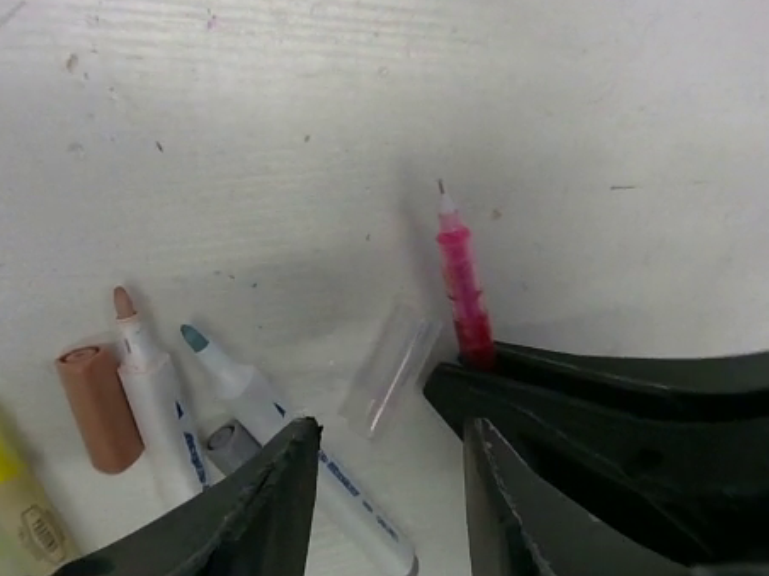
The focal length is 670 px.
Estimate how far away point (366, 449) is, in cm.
20.3
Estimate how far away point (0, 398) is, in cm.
15.5
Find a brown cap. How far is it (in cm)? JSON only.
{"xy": [97, 403], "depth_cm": 16.0}
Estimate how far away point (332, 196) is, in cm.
17.5
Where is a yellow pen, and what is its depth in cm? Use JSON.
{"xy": [14, 496], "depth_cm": 15.7}
